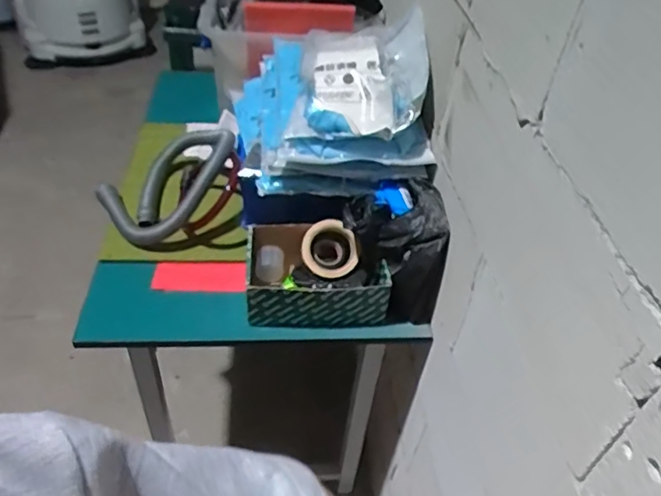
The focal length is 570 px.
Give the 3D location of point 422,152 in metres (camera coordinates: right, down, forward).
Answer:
(0.173, -0.181, 1.070)

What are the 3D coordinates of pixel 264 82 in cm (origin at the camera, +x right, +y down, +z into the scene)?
(-16.4, -41.2, 140.9)

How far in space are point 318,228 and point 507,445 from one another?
0.492 meters

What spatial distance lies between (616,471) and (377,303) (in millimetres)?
540

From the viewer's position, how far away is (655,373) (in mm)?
431

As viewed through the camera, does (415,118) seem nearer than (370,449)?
Yes

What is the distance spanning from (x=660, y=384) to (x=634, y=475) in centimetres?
8.5

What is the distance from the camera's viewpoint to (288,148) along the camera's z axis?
104.8cm

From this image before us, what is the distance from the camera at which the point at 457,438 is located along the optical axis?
91.4 cm

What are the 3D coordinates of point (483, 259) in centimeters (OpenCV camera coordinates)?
(21.6, 1.6, 79.9)

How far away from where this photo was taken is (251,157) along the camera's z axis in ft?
3.863

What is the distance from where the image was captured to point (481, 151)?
822mm

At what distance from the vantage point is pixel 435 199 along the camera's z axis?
0.980 metres

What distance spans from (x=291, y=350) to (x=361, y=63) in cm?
102.0

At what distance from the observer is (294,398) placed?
6.185 ft

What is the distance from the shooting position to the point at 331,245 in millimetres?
1092

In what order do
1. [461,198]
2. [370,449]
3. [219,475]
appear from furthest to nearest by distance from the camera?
[370,449], [461,198], [219,475]

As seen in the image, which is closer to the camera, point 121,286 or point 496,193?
point 496,193

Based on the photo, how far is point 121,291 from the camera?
1.097m

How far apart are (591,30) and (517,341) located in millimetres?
368

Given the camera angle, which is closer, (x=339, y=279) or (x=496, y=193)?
(x=496, y=193)

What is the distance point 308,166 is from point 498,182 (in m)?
0.385

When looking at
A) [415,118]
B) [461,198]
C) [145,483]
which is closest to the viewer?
[145,483]
